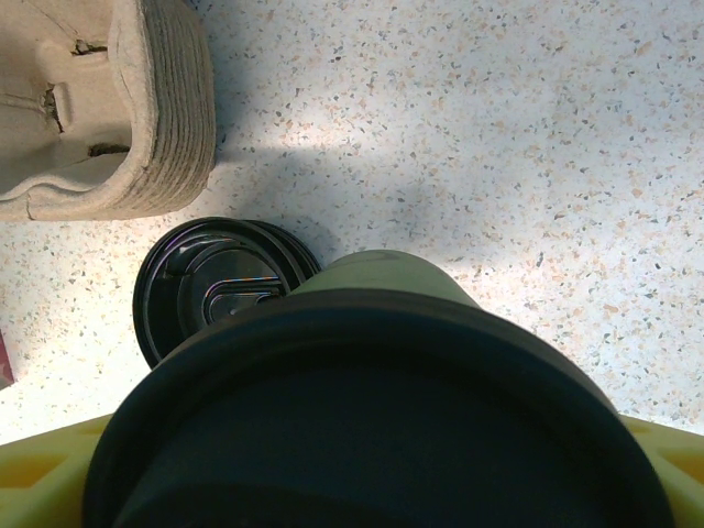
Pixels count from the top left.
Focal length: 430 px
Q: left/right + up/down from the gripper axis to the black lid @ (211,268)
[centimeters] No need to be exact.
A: left 7 centimeters, then down 2 centimeters
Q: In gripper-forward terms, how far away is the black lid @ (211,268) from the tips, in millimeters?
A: 121 millimeters
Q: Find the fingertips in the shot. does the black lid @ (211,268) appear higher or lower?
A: higher
